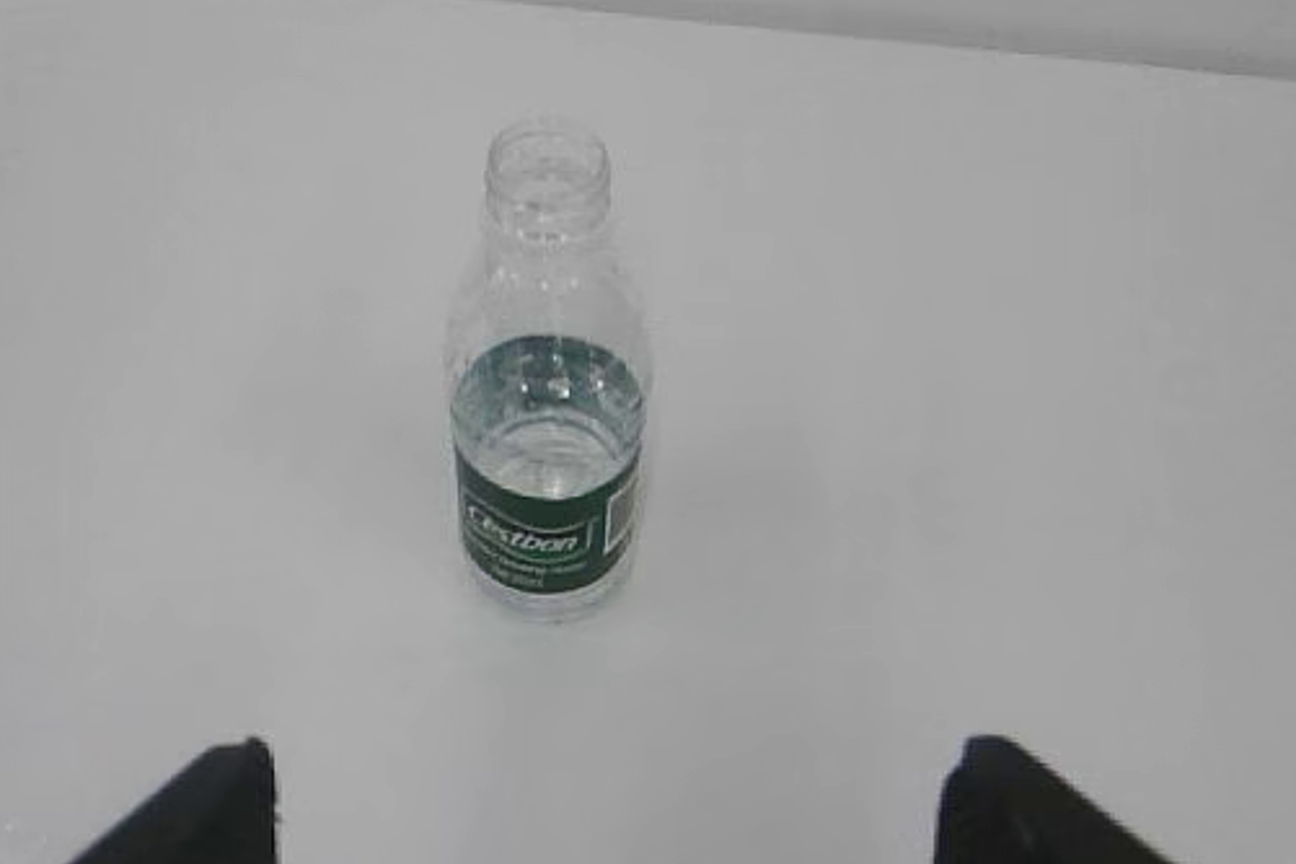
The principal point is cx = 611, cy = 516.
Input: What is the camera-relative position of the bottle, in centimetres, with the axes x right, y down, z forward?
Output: (-1.7, -4.4, 32.6)
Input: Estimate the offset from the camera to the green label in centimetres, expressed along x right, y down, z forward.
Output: (-2.3, 0.8, 37.5)
